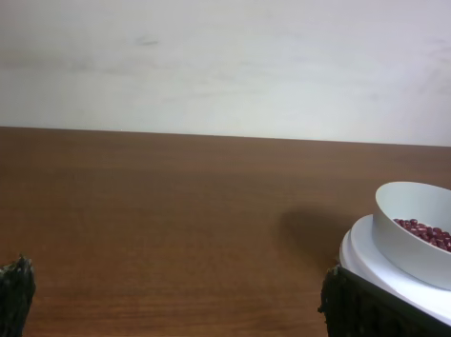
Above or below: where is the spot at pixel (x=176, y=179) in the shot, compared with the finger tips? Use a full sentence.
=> In the shot, the spot at pixel (x=176, y=179) is above the finger tips.
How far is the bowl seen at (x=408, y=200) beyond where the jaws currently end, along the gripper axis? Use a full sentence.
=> Only counting the approach direction, the bowl seen at (x=408, y=200) is forward of the fingertip plane by 0.211 meters.
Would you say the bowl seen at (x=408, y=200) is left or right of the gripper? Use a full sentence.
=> To grasp the bowl seen at (x=408, y=200), the jaws have to slide right.
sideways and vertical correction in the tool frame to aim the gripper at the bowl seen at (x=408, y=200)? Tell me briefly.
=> Shift 0.241 meters right and 0.099 meters down.
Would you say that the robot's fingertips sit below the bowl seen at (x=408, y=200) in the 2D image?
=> Yes.
